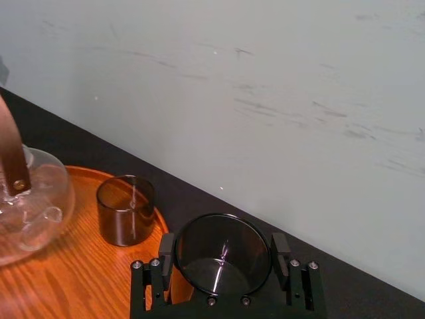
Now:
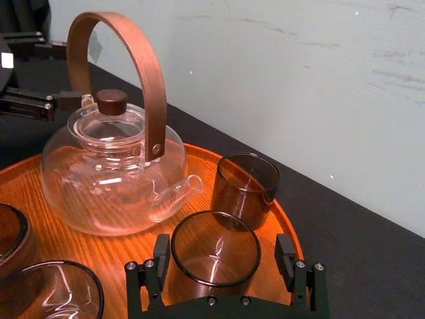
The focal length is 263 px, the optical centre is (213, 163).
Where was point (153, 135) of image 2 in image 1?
[12, 173]
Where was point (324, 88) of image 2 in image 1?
[203, 113]
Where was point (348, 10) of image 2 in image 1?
[209, 50]
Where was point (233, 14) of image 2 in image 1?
[124, 47]
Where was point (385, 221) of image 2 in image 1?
[261, 223]
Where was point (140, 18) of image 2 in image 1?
[43, 46]
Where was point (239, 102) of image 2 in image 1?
[140, 125]
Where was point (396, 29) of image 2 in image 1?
[243, 67]
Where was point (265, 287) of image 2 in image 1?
hidden
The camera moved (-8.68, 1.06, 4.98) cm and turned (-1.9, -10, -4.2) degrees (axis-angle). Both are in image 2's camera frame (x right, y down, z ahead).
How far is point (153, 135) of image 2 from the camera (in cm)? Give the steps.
In image 1: (12, 173)
Lens distortion: small
Without the rotation = (12, 173) rotated by (1.9, 10, 4.2) degrees = (77, 152)
Shift in x = 77 − 153 = -76 px
Pixels from centre = 77 − 213 = -136 px
Depth = (focal length × move right − pixels from centre × move ahead) ÷ shift = (263 × (-8.68) − (-136) × 4.98) ÷ (-76) = (-2282.84 − (-677.28)) ÷ (-76) = -1605.56 ÷ (-76) = 21.1 cm
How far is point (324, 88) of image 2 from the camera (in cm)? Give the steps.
In image 1: (203, 113)
Lens distortion: small
Without the rotation = (203, 113) rotated by (1.9, 10, 4.2) degrees = (253, 104)
Shift in x = 253 − 324 = -71 px
Pixels from centre = 253 − 213 = 40 px
Depth = (focal length × move right − pixels from centre × move ahead) ÷ shift = (263 × (-8.68) − 40 × 4.98) ÷ (-71) = (-2282.84 − 199.2) ÷ (-71) = -2482.04 ÷ (-71) = 35.0 cm
